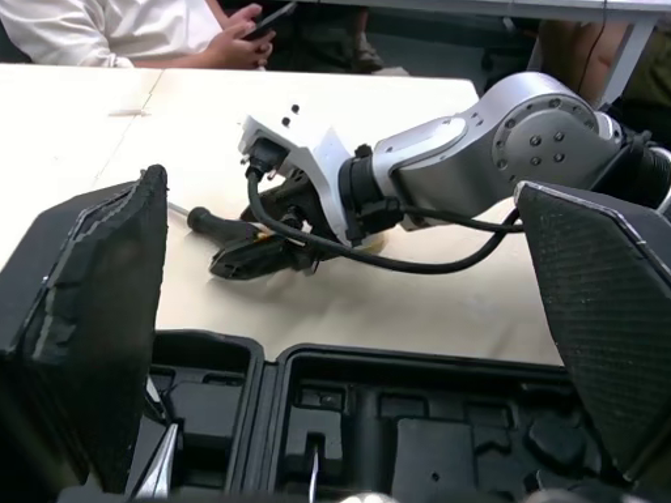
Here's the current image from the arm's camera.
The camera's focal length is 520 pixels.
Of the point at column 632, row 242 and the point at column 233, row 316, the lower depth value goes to the point at column 632, row 242.
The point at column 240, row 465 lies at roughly 24.9cm from the camera.
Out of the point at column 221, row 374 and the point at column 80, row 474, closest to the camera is the point at column 80, row 474.
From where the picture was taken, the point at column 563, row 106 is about 26.1cm away.
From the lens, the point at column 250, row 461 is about 25.2cm away.
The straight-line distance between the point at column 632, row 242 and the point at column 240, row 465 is 22.5cm.
